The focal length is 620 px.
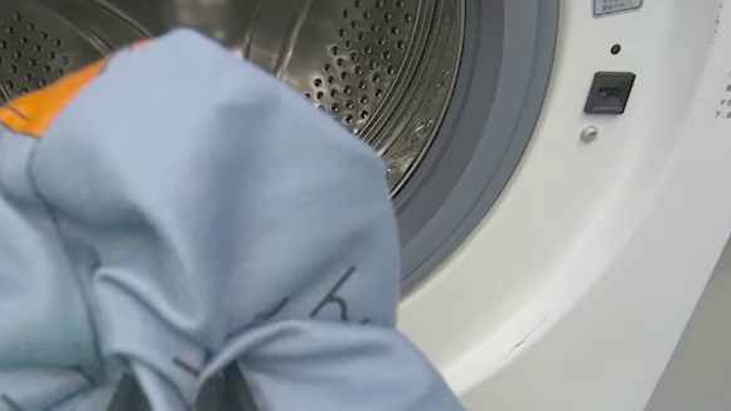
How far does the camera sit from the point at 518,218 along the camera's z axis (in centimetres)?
40.4

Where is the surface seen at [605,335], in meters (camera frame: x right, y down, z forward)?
(0.148, 0.084, 0.439)

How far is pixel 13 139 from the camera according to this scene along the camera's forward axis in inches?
3.21

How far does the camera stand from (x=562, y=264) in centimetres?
41.7

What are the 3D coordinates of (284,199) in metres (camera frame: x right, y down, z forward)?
(-0.011, -0.001, 0.088)

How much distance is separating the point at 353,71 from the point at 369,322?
0.643 metres

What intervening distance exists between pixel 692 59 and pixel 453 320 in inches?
7.47

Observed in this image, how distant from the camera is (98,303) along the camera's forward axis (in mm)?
81

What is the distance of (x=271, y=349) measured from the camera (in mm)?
89

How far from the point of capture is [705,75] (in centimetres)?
37.2

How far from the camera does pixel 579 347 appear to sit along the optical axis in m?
0.437

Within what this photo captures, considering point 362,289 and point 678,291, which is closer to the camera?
point 362,289

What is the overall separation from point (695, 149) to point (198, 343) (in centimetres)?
36.8

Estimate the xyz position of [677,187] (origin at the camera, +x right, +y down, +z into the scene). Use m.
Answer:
(0.168, -0.008, 0.399)

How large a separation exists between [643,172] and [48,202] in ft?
1.224

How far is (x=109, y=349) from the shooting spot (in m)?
0.079

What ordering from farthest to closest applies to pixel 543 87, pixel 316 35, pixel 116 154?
pixel 316 35 → pixel 543 87 → pixel 116 154

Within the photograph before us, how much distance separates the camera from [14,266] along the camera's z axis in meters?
0.079

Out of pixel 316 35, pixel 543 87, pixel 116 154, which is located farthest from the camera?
pixel 316 35

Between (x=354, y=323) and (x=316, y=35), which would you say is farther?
(x=316, y=35)

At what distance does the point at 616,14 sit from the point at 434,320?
0.197m

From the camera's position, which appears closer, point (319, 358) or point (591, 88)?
point (319, 358)

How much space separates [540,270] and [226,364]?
35.5 cm
